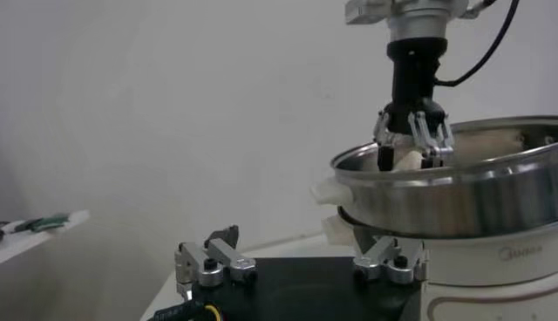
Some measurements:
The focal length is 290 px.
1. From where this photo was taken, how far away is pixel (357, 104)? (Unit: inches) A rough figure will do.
Somewhere near 27 inches.
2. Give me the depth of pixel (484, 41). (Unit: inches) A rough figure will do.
I'd say 26 inches.
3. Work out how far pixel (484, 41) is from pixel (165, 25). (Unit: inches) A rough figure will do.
approx 29 inches
